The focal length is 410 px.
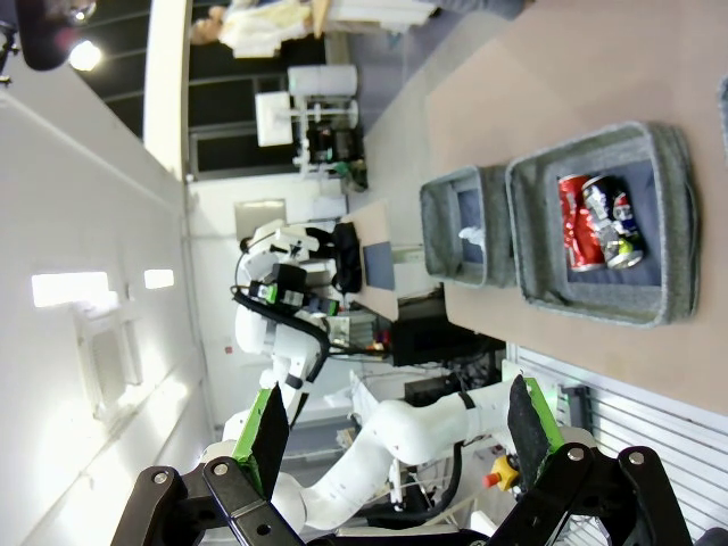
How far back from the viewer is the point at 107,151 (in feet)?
9.60

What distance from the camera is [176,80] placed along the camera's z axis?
5.57 metres

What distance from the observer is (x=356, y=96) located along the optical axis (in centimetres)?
519.4

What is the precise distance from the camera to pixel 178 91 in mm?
5586

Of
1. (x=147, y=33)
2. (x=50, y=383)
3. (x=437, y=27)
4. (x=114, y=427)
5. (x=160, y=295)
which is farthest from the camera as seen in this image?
(x=147, y=33)

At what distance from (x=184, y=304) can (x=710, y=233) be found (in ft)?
18.91

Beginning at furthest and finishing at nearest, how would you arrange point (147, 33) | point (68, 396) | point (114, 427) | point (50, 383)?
point (147, 33) → point (114, 427) → point (68, 396) → point (50, 383)

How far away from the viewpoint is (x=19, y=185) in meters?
1.63

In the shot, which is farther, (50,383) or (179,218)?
(179,218)

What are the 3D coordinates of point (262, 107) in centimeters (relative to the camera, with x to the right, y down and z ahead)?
(-129.2, -237.8, 514.0)

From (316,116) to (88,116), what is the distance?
3.24 metres

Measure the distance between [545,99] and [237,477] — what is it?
67.8 cm

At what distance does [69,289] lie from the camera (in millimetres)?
2156

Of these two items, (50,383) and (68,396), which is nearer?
(50,383)

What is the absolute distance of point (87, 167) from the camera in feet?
8.37

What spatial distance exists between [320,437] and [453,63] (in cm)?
460.9

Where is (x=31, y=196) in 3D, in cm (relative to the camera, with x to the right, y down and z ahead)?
(-180.8, -49.3, 175.7)

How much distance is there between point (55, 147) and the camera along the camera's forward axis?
6.646 ft

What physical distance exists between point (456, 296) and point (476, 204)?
0.840 ft

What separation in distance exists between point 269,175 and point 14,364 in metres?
5.07

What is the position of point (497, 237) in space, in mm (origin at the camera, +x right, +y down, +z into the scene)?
(238, -83, 687)

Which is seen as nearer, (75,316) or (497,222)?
(497,222)

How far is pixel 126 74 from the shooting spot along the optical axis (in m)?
5.28
